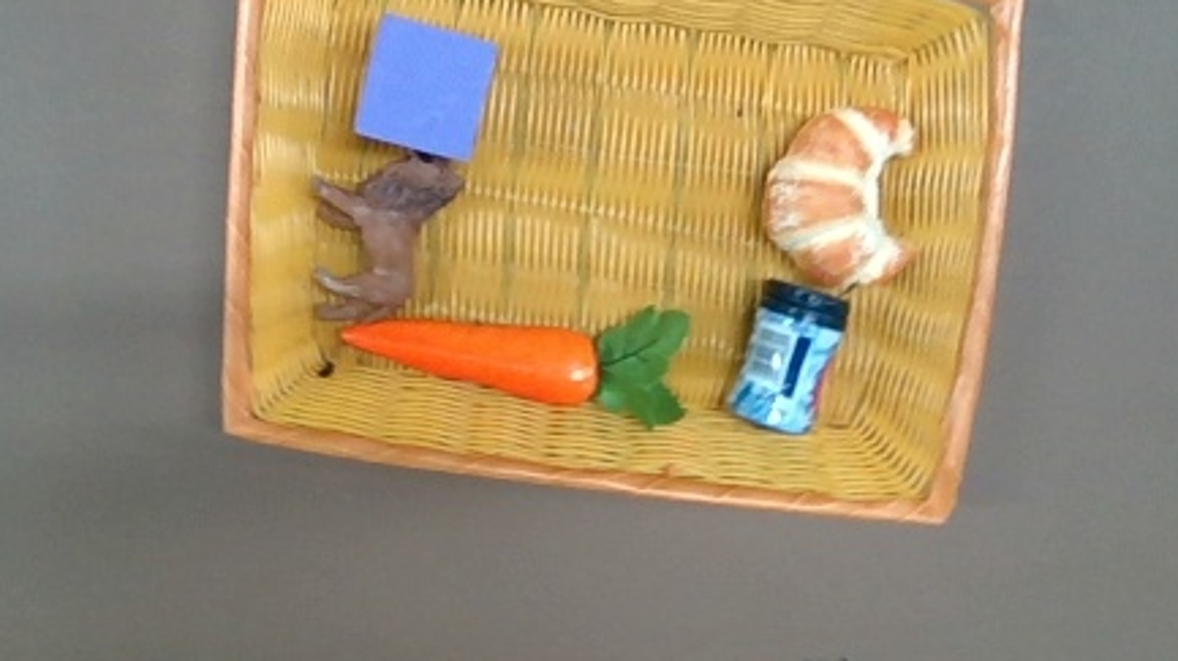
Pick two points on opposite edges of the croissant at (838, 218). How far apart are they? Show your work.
Actual size ≈ 9.8 cm
Edge pixels: (837, 292), (841, 110)
Size in pixels = sqrt((841 - 837)^2 + (292 - 110)^2) = 182 px
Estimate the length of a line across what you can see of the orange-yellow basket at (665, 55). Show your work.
Actual size ≈ 39.8 cm
Edge pixels: (233, 157), (996, 259)
Size in pixels = sqrt((996 - 233)^2 + (259 - 157)^2) = 770 px
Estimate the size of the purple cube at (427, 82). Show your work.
Actual size ≈ 6.0 cm
Edge pixels: (411, 147), (441, 28)
Size in pixels = sqrt((441 - 411)^2 + (147 - 28)^2) = 123 px
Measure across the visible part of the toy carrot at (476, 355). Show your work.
Actual size ≈ 17.3 cm
Edge pixels: (353, 347), (666, 368)
Size in pixels = sqrt((666 - 353)^2 + (368 - 347)^2) = 314 px
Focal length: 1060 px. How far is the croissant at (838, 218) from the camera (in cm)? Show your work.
Depth = focal length * actual size / size in pixels = 1060 * 9.8 / 182 = 57.1 cm
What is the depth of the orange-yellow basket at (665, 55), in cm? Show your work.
Depth = focal length * actual size / size in pixels = 1060 * 39.8 / 770 = 54.8 cm
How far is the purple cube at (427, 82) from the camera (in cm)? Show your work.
Depth = focal length * actual size / size in pixels = 1060 * 6.0 / 123 = 51.7 cm
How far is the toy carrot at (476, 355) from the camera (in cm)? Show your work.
Depth = focal length * actual size / size in pixels = 1060 * 17.3 / 314 = 58.4 cm
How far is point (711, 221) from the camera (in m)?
0.600
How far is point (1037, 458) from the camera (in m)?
0.625
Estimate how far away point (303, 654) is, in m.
0.625
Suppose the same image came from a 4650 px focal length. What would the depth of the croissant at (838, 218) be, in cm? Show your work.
Depth = focal length * actual size / size in pixels = 4650 * 9.8 / 182 = 250.4 cm
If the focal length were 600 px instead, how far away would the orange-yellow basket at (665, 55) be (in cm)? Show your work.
Depth = focal length * actual size / size in pixels = 600 * 39.8 / 770 = 31.0 cm
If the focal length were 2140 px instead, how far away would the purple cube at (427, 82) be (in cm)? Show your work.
Depth = focal length * actual size / size in pixels = 2140 * 6.0 / 123 = 104.4 cm
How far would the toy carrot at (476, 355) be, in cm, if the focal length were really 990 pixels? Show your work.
Depth = focal length * actual size / size in pixels = 990 * 17.3 / 314 = 54.5 cm
